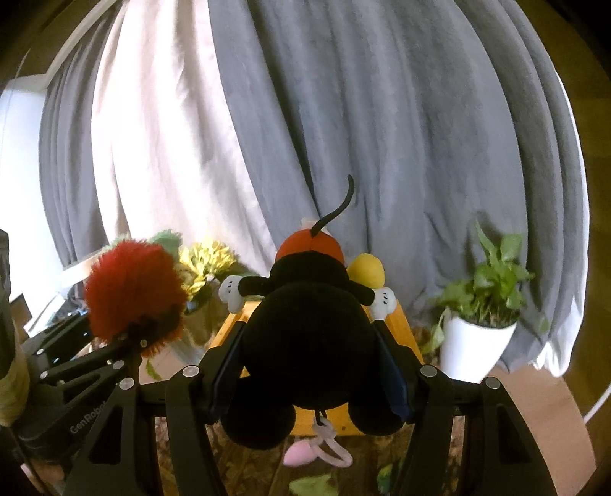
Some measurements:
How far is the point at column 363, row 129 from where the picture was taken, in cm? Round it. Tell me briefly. The z-distance from the camera to the point at column 363, row 129 is 37 cm.
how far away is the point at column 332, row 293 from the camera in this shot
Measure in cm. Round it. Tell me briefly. The point at column 332, row 293 appears at a camera distance of 10 cm.
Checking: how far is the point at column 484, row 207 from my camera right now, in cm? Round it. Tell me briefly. The camera sees the point at column 484, row 207 at a depth of 31 cm.
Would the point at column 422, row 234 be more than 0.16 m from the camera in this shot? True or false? True.
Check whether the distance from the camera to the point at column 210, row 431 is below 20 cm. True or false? False.
